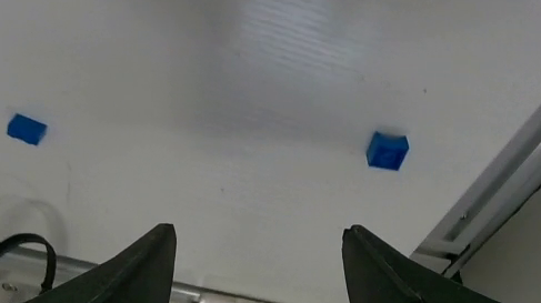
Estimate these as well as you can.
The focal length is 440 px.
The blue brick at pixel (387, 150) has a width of 18 mm.
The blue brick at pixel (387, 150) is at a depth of 210 mm.
